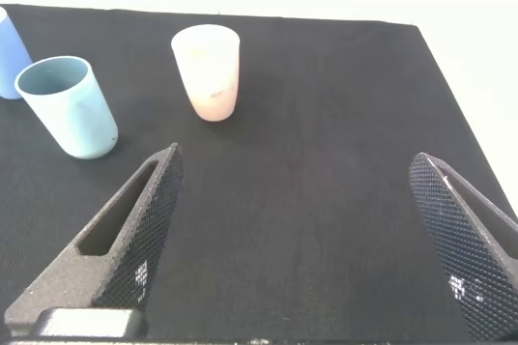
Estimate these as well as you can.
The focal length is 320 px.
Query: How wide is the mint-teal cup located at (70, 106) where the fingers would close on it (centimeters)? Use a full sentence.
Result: The span of the mint-teal cup located at (70, 106) from edge to edge is 7.1 cm.
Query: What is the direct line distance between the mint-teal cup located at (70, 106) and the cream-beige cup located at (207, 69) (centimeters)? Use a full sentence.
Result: The distance separating the mint-teal cup located at (70, 106) and the cream-beige cup located at (207, 69) is roughly 14.7 cm.
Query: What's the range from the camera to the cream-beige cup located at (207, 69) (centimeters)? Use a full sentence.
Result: The camera sees the cream-beige cup located at (207, 69) at a depth of 35.7 cm.
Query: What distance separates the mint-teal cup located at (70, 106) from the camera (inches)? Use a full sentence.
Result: The camera sees the mint-teal cup located at (70, 106) at a depth of 12.5 in.
